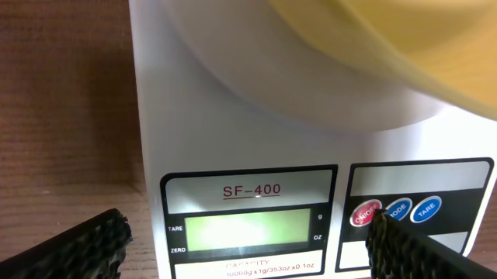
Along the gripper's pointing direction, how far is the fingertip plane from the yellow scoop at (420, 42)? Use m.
0.010 m.
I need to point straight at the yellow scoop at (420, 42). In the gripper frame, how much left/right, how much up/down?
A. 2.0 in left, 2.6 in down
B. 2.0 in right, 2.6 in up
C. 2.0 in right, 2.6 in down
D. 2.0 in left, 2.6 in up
B.
